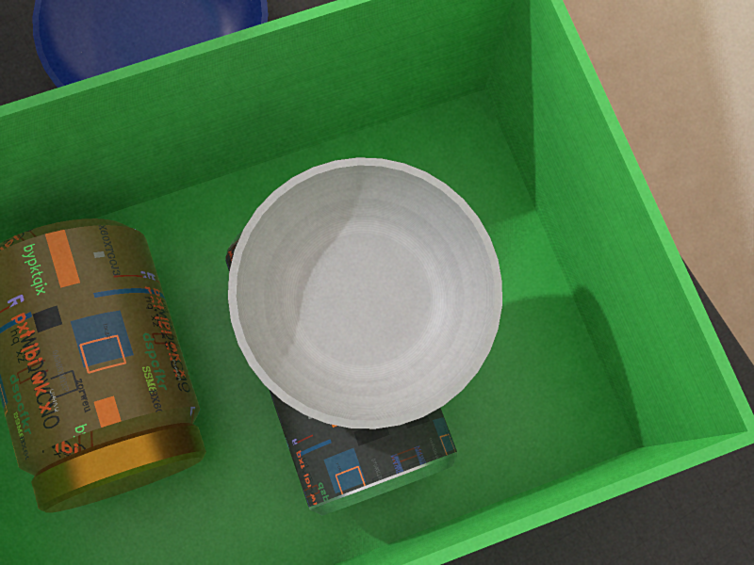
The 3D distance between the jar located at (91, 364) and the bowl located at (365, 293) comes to 11 centimetres.
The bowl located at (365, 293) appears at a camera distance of 34 centimetres.
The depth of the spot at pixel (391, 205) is 34 centimetres.
